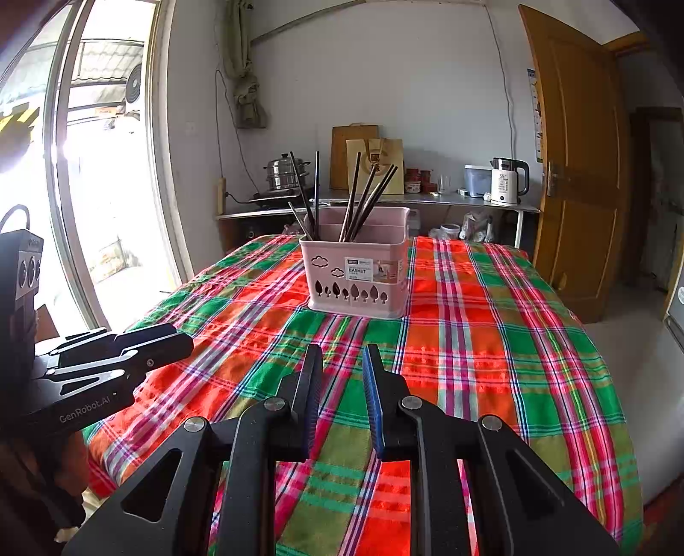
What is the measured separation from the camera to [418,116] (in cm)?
135.4

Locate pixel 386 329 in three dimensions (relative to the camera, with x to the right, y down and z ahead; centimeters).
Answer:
(6.2, 5.6, 34.3)

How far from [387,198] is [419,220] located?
1.265 feet

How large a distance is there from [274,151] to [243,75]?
2.165 feet

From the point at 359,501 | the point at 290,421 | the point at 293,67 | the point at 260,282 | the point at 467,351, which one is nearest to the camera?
the point at 290,421

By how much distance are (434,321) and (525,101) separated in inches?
70.67

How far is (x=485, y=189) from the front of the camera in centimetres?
124.4

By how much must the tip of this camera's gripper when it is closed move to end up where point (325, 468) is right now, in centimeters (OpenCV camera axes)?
(-1.3, 11.2, 5.0)

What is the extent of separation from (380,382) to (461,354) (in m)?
0.232

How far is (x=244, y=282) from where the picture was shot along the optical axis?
0.506m

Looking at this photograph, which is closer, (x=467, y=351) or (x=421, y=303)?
(x=467, y=351)

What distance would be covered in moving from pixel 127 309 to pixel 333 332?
2535 mm

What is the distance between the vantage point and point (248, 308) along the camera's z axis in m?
0.408

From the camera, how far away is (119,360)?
0.105 m

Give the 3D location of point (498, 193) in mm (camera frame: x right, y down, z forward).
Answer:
(777, -455, 1061)

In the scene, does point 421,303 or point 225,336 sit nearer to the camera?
point 225,336

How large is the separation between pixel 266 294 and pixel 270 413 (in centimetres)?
39.4

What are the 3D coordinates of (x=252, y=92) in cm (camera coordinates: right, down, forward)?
(-61.7, -137.9, 141.1)

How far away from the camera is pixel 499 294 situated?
0.390 m

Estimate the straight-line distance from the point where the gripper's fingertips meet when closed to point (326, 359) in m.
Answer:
0.181

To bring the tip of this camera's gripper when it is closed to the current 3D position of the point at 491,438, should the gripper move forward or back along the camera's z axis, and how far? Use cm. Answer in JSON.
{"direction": "back", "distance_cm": 7.1}

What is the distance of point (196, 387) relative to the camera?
0.260m

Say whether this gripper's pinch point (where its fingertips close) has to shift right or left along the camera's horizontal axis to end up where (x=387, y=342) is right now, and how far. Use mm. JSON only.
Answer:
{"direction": "right", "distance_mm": 58}

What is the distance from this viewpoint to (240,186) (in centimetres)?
163.4

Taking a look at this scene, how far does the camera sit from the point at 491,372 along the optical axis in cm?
24.8

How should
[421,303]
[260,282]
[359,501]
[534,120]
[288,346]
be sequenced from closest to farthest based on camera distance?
[359,501], [288,346], [421,303], [260,282], [534,120]
